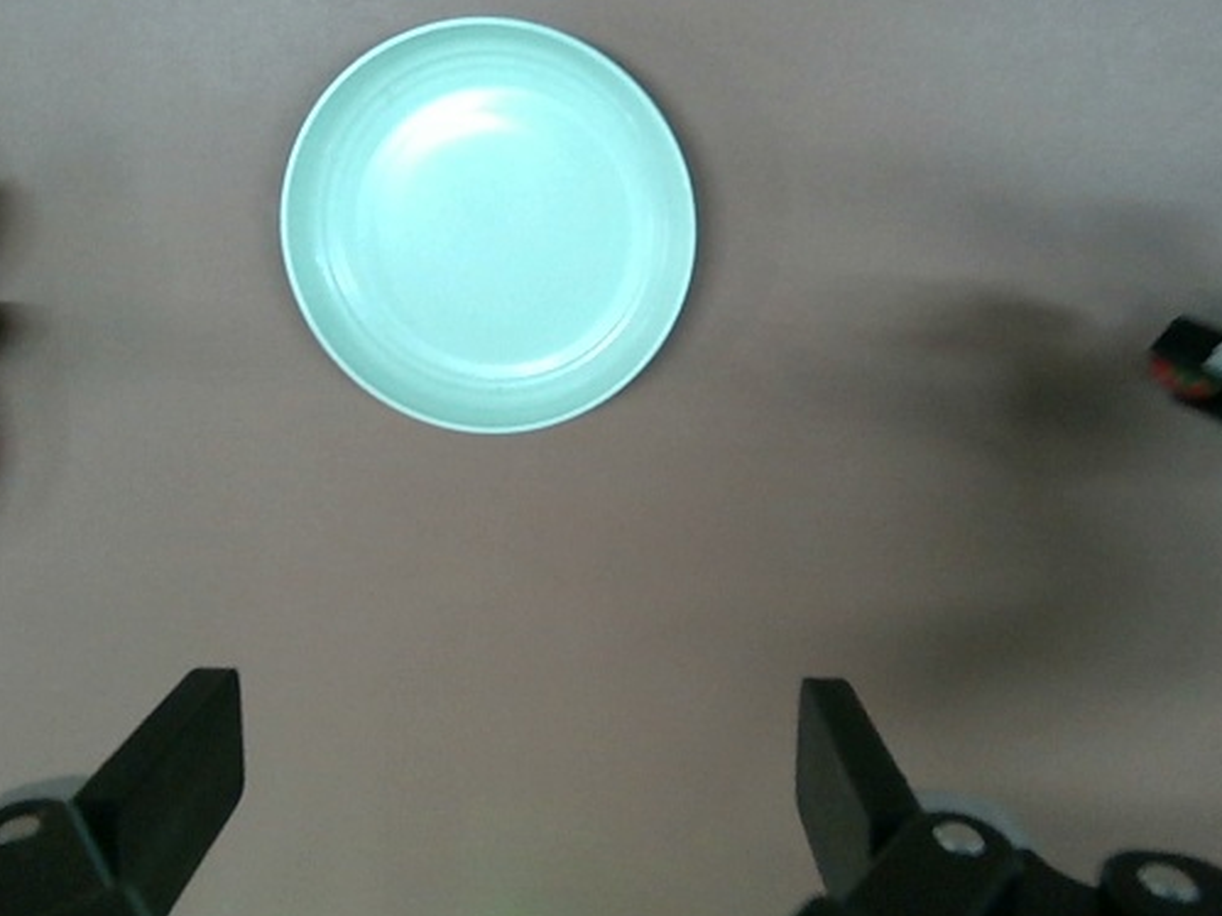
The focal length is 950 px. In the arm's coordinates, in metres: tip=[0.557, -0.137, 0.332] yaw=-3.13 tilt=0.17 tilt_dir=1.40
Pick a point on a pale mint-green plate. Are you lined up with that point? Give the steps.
Pale mint-green plate: at (488, 226)
Spot straight below the gripper: (579, 326)
Gap right in the image: about -0.044 m
Gap up in the image: about 0.052 m
Image right, in the arm's axes = (cos(yaw), sin(yaw)) = (cos(-3.13), sin(-3.13)) = (-1.000, -0.012)
Image up, in the arm's axes = (-sin(yaw), cos(yaw)) = (0.012, -1.000)
Move = gap right * image right + gap up * image up = -0.044 * (-1.000, -0.012) + 0.052 * (0.012, -1.000) = (0.045, -0.051) m
New position = tip + move = (0.557, -0.137) + (0.045, -0.051) = (0.602, -0.188) m
Length of the move = sqrt(0.045^2 + (-0.051)^2) = 0.068 m
Lined up (within 0.02 m)? 0.068 >= 0.02, so no
